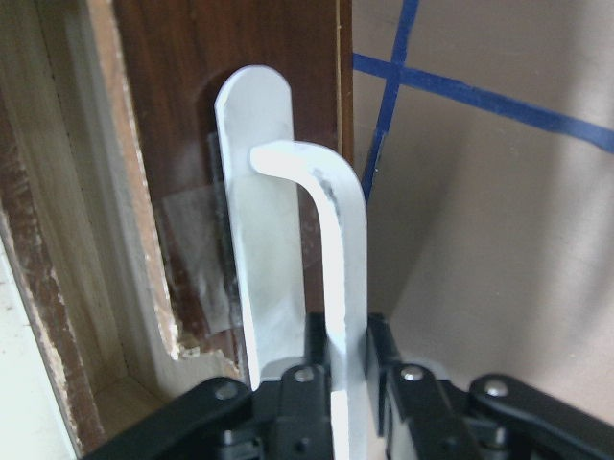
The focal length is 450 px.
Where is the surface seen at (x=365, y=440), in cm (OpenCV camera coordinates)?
(1.7, 7.2, 15.2)

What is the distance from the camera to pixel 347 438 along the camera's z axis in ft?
0.47

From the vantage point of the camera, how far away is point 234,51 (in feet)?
0.42

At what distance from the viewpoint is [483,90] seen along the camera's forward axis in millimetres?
234

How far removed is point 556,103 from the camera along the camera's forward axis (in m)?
0.21

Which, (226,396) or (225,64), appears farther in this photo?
(225,64)

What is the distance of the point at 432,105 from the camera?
255 millimetres

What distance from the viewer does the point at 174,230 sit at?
0.417 ft

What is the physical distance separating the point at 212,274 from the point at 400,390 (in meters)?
0.07

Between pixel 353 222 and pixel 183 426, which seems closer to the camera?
pixel 183 426

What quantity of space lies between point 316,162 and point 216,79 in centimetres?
3.7

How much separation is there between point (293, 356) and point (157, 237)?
2.71 inches

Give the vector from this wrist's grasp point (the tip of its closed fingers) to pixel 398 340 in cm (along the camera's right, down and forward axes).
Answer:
(5.1, 4.5, 17.4)

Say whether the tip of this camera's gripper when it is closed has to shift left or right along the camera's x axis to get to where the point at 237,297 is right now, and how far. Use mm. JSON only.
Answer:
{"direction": "left", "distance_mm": 37}

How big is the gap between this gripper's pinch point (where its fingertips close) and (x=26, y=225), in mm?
124

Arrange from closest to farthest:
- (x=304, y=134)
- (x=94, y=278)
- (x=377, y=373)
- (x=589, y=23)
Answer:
(x=377, y=373) < (x=304, y=134) < (x=589, y=23) < (x=94, y=278)

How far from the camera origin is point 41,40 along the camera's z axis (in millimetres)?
302

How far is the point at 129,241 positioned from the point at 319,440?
30.2 cm

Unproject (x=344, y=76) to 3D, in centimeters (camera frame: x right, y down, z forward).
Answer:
(1.1, -5.5, 16.2)

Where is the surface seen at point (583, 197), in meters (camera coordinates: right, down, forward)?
(0.132, -0.015, 0.219)

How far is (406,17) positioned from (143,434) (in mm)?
240

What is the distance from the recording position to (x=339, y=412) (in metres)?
0.14

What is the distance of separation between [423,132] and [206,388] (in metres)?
0.21

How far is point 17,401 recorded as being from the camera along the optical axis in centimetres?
18.4

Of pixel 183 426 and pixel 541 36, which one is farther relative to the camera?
pixel 541 36

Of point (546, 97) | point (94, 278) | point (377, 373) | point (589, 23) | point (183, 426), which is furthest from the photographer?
point (94, 278)

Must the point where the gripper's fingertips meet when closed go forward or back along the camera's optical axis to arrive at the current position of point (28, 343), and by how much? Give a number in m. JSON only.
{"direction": "forward", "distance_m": 0.021}
